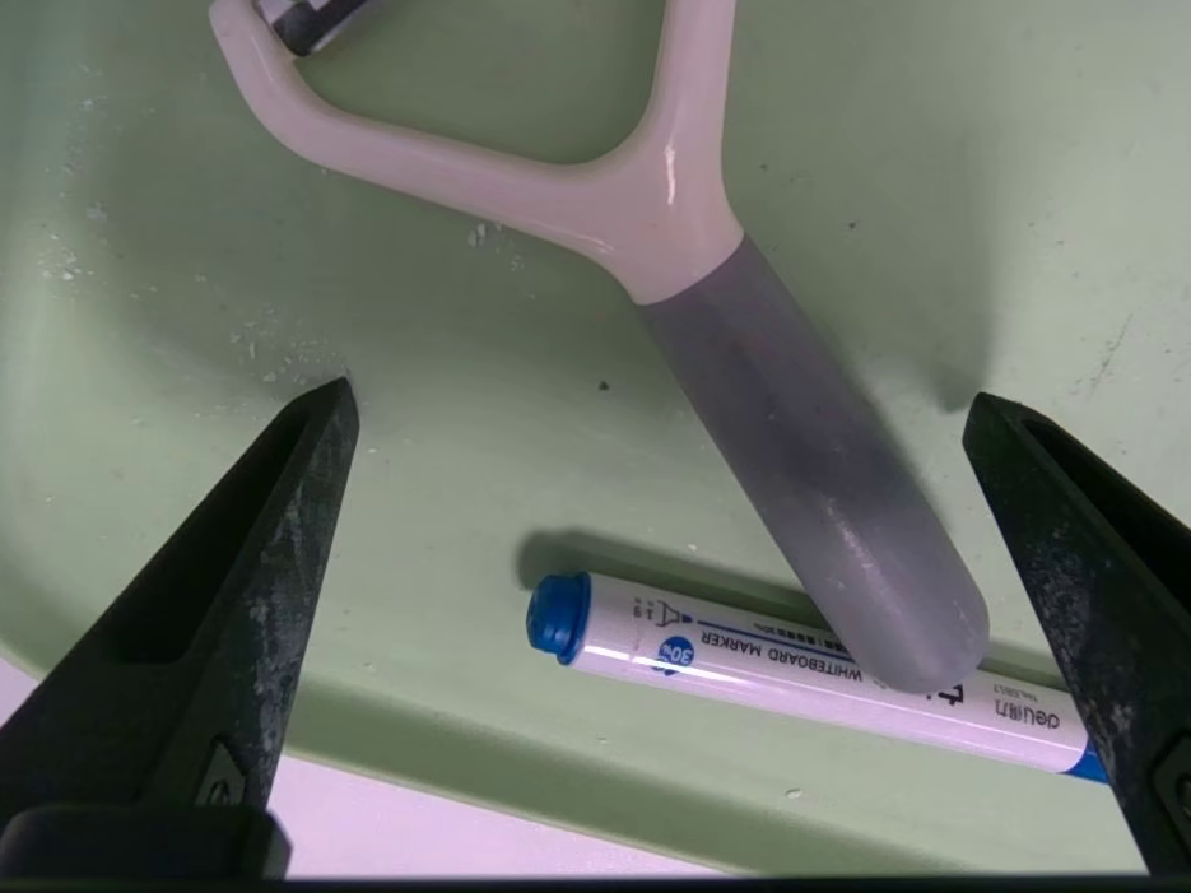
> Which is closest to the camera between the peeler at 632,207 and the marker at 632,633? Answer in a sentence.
Comparing the peeler at 632,207 with the marker at 632,633, the nearer to the camera is the peeler.
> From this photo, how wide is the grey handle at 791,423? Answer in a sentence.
To grasp the grey handle at 791,423, the gripper must open about 0.022 metres.
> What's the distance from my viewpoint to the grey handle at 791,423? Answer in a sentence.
Along the camera's viewing axis, the grey handle at 791,423 is 0.112 metres out.
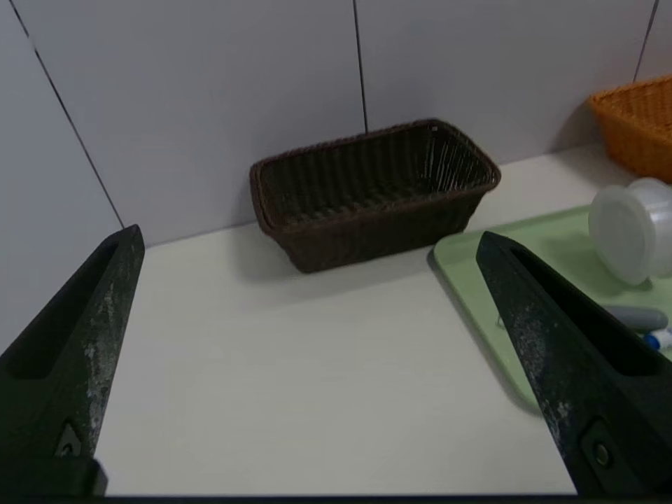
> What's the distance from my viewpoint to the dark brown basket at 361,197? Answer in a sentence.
Along the camera's viewing axis, the dark brown basket at 361,197 is 0.703 metres out.
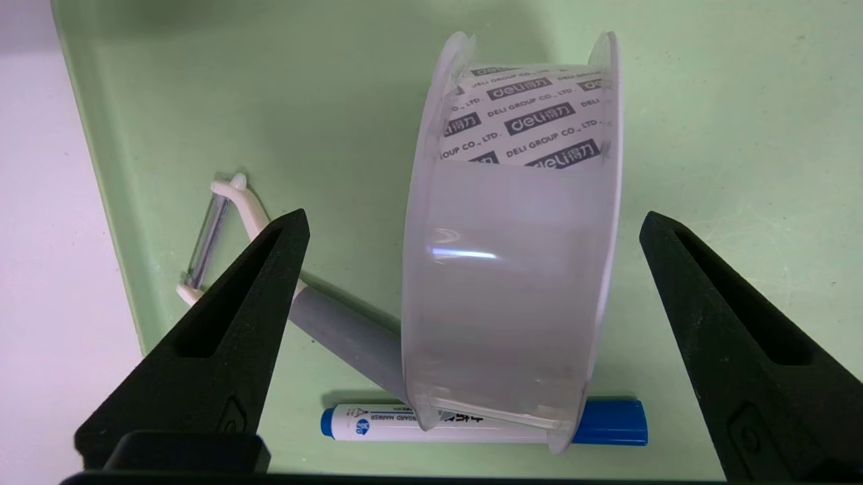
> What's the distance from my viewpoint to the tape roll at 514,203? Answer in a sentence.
Along the camera's viewing axis, the tape roll at 514,203 is 0.075 metres out.
